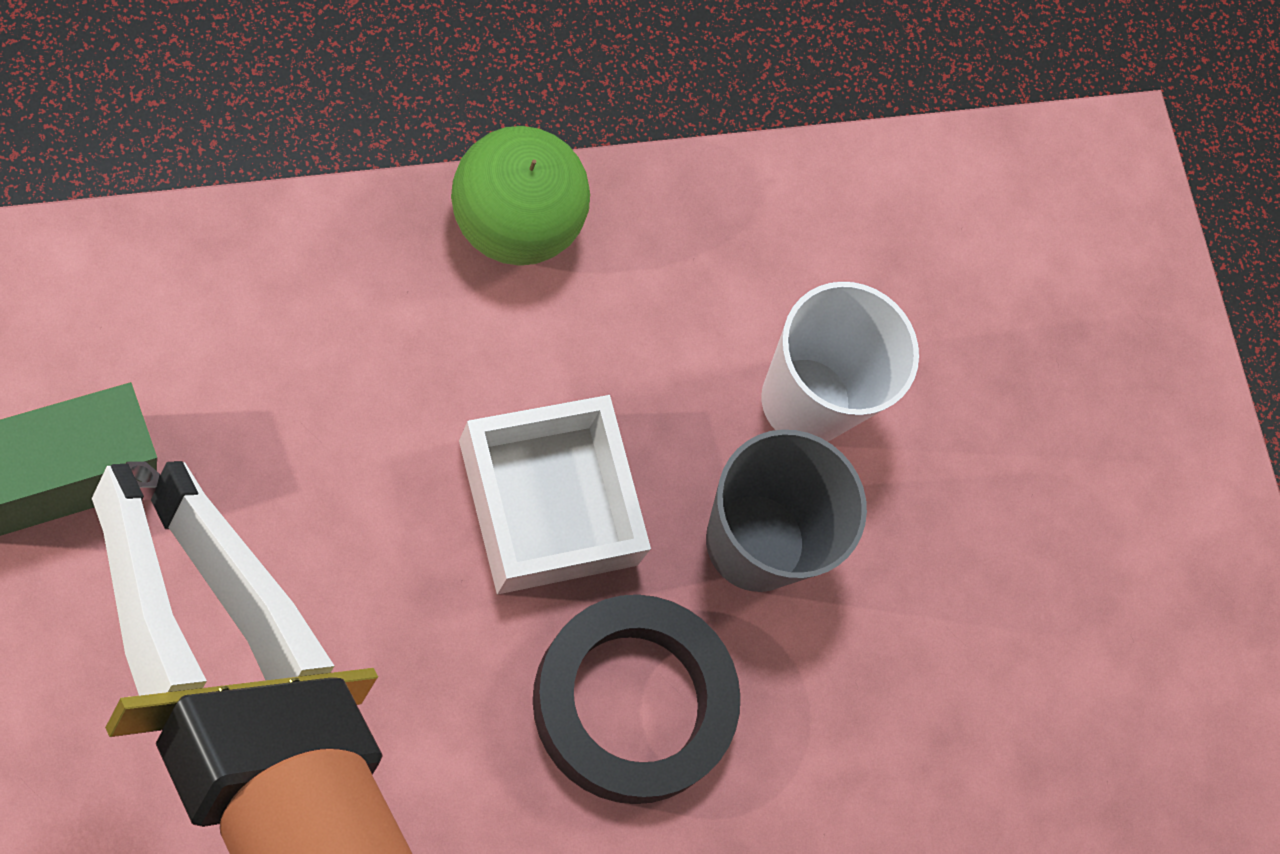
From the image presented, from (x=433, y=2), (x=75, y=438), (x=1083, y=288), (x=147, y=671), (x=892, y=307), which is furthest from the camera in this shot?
(x=433, y=2)

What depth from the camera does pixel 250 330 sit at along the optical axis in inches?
52.14

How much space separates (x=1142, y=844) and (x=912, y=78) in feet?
3.714

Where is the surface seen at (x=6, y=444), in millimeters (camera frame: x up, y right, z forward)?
(-9, -335, 1215)

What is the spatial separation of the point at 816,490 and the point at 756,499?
4.5 cm

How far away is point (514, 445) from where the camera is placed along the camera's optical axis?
1332 mm

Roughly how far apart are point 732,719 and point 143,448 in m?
0.356

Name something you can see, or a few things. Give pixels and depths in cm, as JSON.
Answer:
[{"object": "tray", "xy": [553, 494], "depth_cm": 132.8}, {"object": "cup", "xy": [784, 511], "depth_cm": 135.3}]

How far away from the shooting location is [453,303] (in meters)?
1.356

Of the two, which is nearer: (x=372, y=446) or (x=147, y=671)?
(x=147, y=671)

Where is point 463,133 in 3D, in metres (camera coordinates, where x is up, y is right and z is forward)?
(0.278, -0.167, 2.179)

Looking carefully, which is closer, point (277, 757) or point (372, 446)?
point (277, 757)

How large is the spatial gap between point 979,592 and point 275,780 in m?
0.572

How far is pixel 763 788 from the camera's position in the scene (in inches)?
51.22

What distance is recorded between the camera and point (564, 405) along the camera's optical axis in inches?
51.64

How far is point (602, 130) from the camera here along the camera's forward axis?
87.04 inches

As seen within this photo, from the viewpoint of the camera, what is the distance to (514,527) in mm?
1316

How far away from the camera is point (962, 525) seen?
1.379 m
